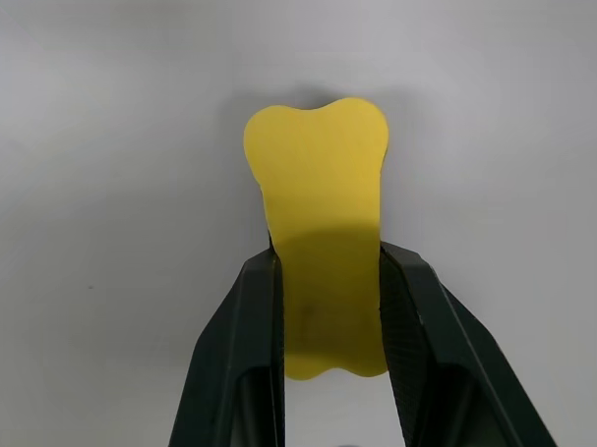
Please report the distance between the lens and the surface at (452, 305). Tell me briefly.
7.0 cm or so.

At what distance from the camera does the surface at (156, 147) appear? Answer in a sentence.
That's 11.2 cm.

What's the z-distance of the surface at (150, 164) from the camera? Tell me briefly.
Roughly 11.2 cm.

Camera distance of the surface at (122, 134)? Answer in a sentence.
That's 11.1 cm.

Camera distance of the surface at (335, 293)? Answer in a sentence.
The depth is 9.0 cm.

So how far away from us is the surface at (291, 372) in this picture? Tell me briefly.
Estimated at 9.4 cm.

The surface at (268, 284) and the surface at (335, 293): distance? Tell me briefly.
Roughly 2.3 cm.

